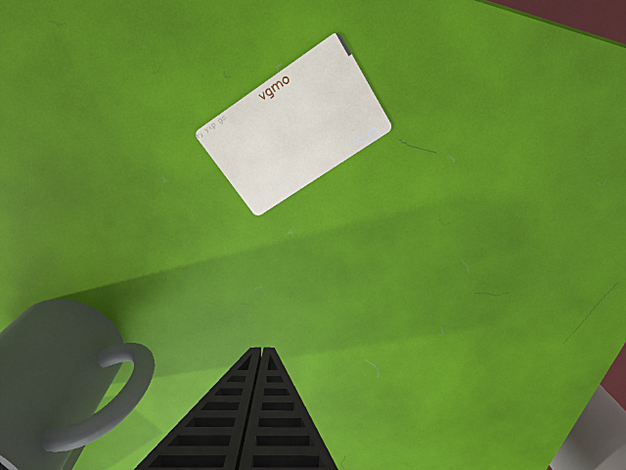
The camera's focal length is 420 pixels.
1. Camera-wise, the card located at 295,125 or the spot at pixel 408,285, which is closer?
Looks like the card located at 295,125.
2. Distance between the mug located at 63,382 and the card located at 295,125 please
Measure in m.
It comes to 0.17 m.
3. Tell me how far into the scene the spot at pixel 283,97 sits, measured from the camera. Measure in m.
Its depth is about 0.21 m.
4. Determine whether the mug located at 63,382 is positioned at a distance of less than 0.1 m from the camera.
Nope
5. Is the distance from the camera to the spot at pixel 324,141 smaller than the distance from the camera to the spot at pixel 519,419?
Yep
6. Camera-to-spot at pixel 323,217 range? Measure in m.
0.23 m from the camera.
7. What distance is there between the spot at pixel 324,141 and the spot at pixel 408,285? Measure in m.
That's roughly 0.10 m.
